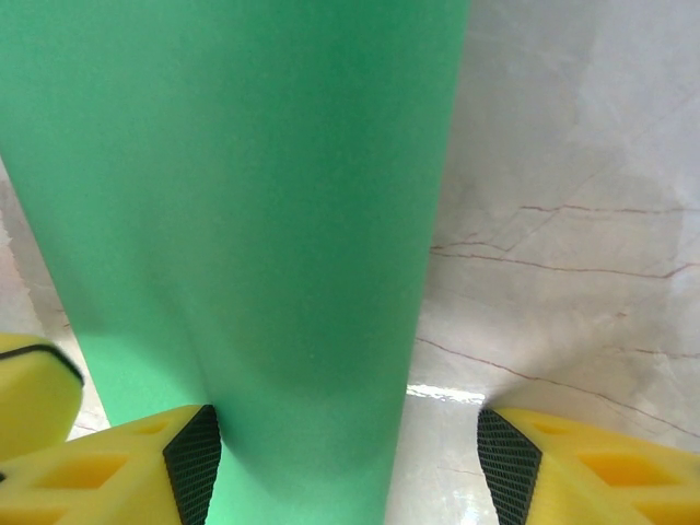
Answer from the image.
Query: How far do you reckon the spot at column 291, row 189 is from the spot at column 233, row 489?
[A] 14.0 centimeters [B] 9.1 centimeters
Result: [B] 9.1 centimeters
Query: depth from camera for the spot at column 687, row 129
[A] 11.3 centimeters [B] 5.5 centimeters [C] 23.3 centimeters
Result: [B] 5.5 centimeters
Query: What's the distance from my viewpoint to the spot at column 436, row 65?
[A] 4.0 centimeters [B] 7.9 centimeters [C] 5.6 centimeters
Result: [C] 5.6 centimeters
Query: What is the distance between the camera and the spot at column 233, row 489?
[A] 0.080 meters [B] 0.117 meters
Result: [B] 0.117 meters
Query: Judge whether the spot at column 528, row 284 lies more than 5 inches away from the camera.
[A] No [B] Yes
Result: [A] No
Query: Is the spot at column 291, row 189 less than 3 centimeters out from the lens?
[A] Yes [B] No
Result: [B] No
